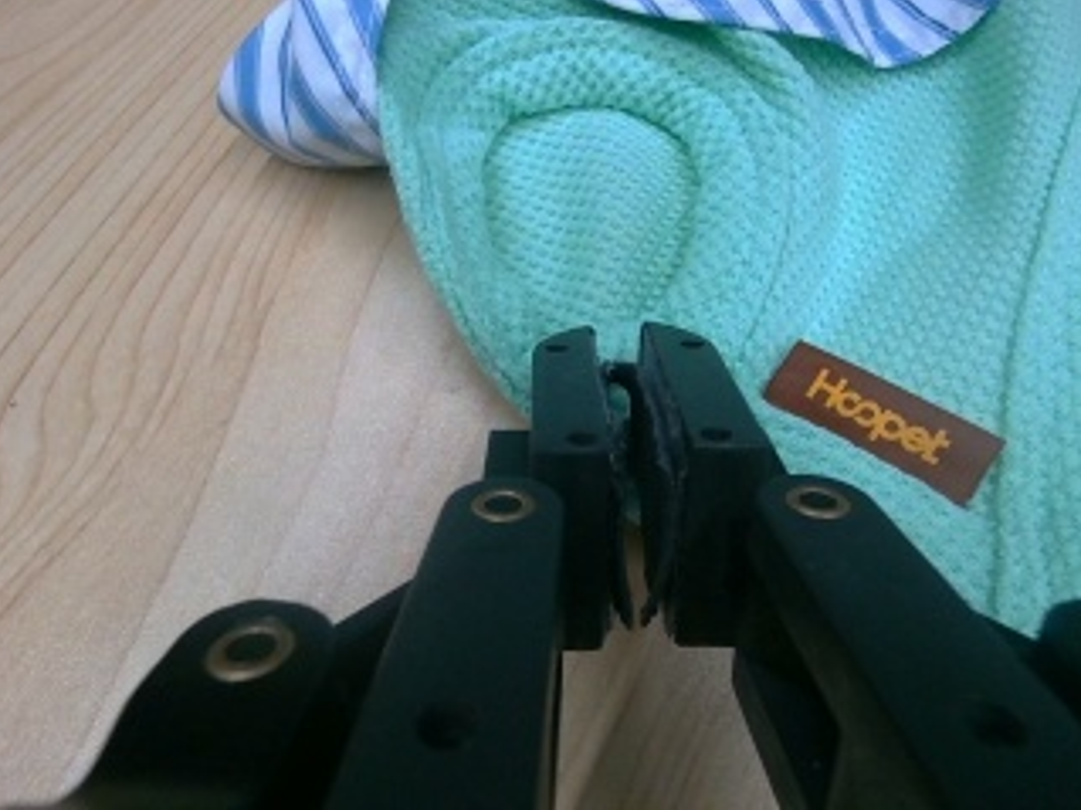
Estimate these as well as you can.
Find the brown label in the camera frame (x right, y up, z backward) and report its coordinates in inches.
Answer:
(1.9, -0.2, -3.7)
